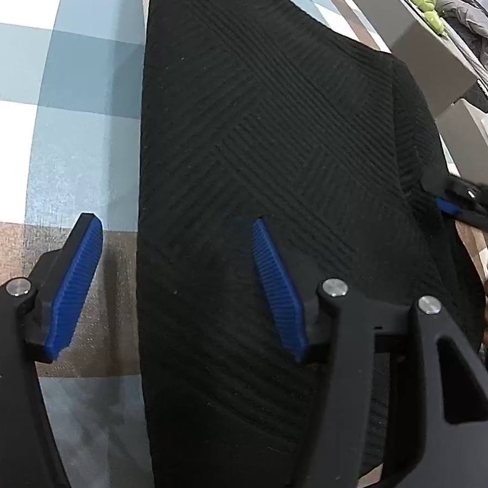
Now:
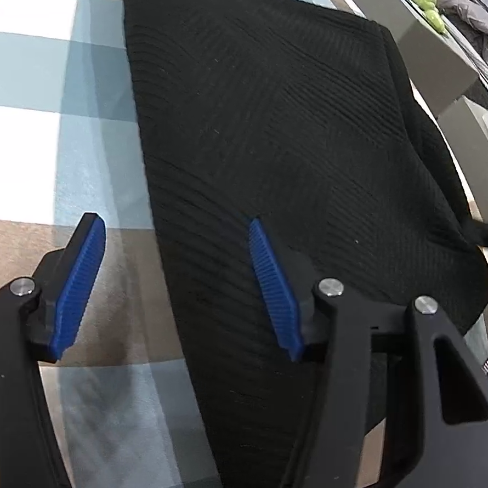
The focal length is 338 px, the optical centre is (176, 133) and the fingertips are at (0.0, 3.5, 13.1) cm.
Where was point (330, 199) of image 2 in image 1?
[330, 207]
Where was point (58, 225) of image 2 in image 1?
[29, 224]
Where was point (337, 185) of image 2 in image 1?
[337, 191]
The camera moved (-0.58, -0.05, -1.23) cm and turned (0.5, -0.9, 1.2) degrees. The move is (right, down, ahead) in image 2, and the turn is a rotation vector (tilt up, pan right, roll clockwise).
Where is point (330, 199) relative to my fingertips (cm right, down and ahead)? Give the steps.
Match in image 1: (330, 207)
Lens distortion: too large to triangulate
Depth ≈ 17.8 cm
Right of the camera ≈ 8.9 cm
Down from the camera ≈ 3.8 cm
Offset = (right, down, depth) - fingertips = (8.9, 3.8, 17.8) - (0.0, 3.5, 13.1) = (8.9, 0.3, 4.7) cm
Would the fingertips close on that exact spot? no
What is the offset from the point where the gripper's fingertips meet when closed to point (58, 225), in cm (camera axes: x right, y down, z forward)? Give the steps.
Match in image 1: (29, 224)
Lens distortion: too large to triangulate
Depth ≈ 14.5 cm
Right of the camera ≈ -5.4 cm
Down from the camera ≈ 4.2 cm
Offset = (right, down, depth) - fingertips = (-5.4, 4.2, 14.5) - (0.0, 3.5, 13.1) = (-5.4, 0.7, 1.4) cm
Would the fingertips close on that exact spot? no
